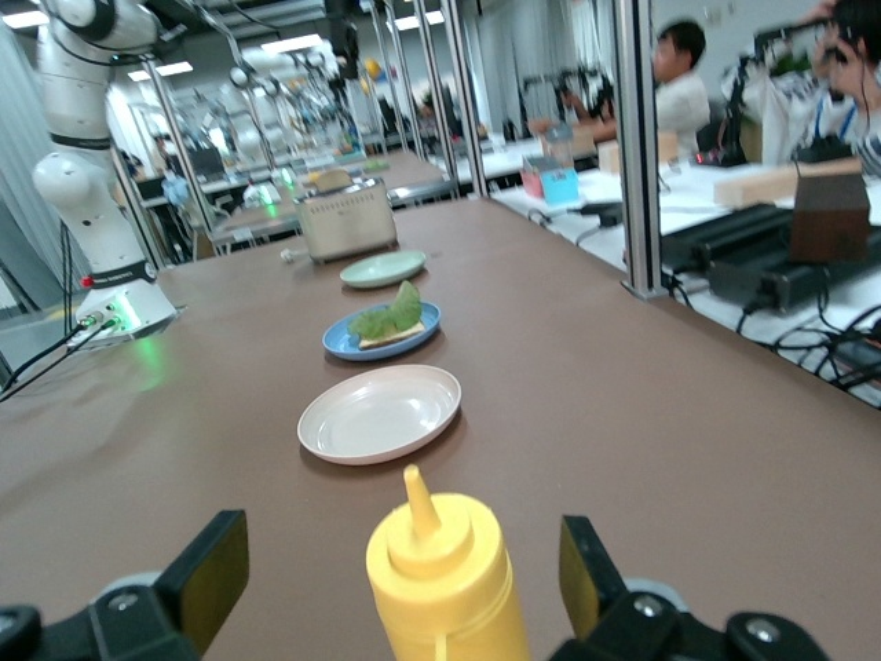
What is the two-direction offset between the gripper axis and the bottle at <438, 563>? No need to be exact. Move 1 cm right and 3 cm down.
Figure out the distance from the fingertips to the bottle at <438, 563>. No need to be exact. 5 cm from the fingertips.
